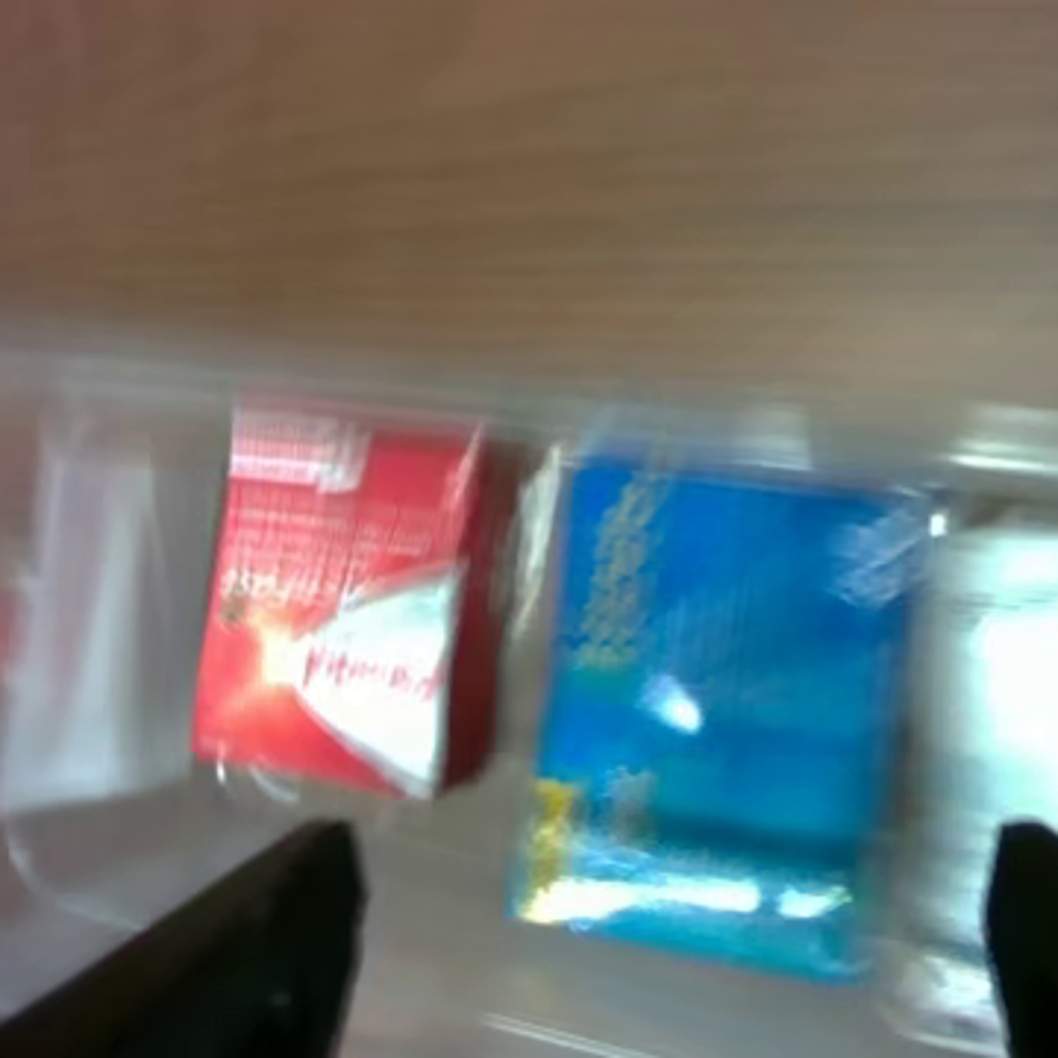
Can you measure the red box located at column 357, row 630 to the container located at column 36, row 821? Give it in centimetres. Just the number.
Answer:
15
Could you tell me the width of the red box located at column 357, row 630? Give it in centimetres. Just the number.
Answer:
8
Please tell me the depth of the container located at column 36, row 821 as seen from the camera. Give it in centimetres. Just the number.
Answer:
30
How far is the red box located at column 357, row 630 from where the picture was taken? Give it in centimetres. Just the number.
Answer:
24
